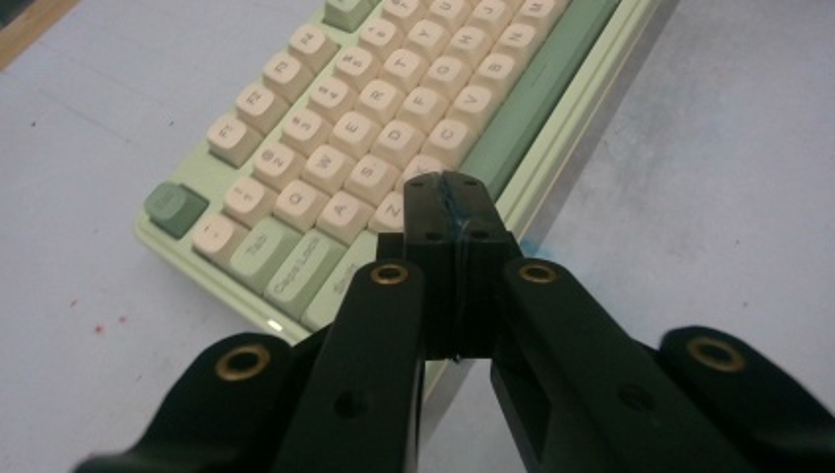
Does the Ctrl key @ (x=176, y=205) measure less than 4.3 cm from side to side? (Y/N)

Y

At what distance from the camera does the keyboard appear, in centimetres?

18.4

